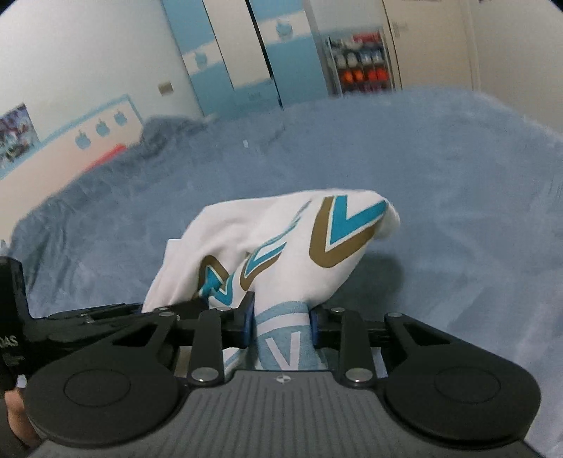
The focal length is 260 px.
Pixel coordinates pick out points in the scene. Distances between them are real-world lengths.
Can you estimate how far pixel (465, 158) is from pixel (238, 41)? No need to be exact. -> 194 cm
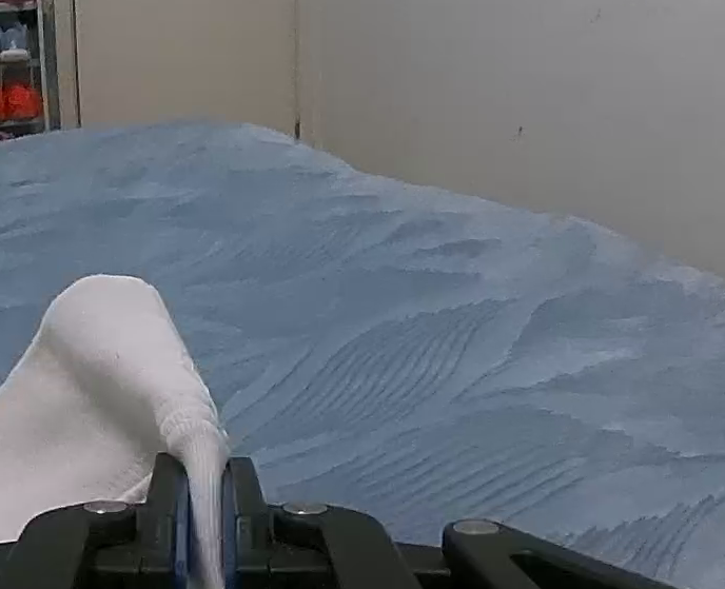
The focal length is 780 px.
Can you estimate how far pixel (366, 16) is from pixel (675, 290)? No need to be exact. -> 207 cm
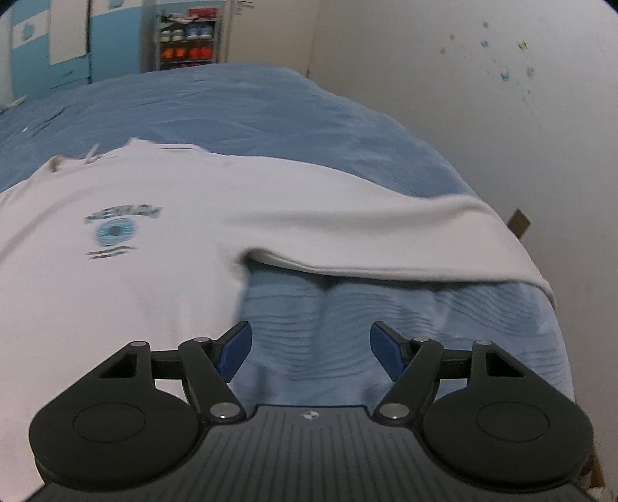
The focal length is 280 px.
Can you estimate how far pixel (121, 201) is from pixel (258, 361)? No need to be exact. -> 24 cm
